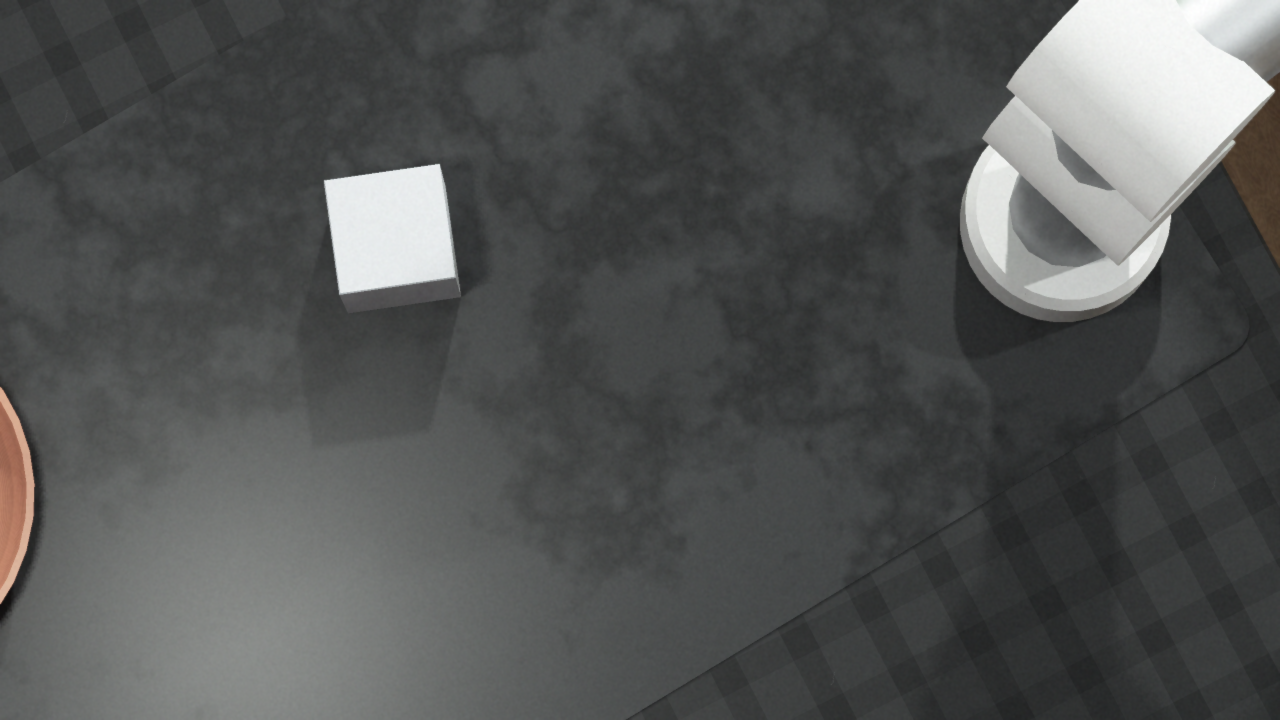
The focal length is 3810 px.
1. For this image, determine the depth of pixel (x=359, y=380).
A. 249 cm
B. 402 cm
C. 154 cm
C
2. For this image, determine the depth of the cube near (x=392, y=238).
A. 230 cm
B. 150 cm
B
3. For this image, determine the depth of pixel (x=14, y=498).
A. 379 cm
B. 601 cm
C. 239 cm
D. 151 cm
D
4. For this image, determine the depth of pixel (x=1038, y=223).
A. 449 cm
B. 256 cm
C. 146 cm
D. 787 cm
C
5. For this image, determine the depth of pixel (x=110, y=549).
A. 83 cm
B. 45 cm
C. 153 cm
C
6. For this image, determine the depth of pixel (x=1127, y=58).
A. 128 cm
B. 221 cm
A
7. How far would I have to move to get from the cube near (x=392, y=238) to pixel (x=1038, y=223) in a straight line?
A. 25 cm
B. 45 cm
A
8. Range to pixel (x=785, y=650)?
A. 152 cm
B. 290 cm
A
